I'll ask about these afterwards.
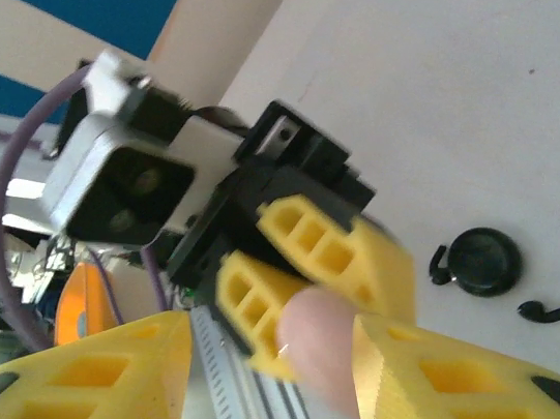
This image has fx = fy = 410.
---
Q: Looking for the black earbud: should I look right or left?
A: Right
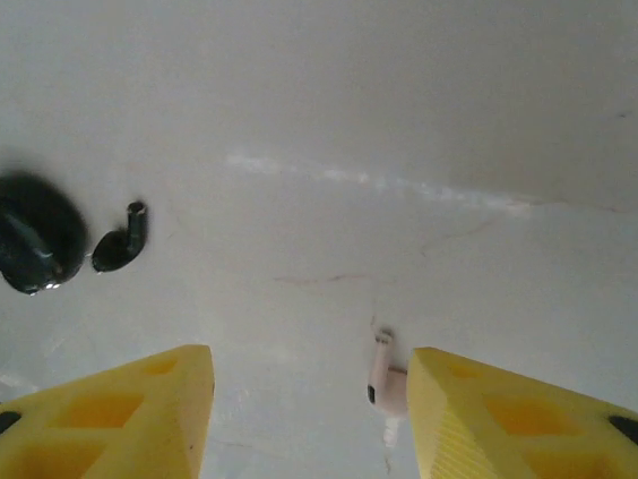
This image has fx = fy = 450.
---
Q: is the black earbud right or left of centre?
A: Left
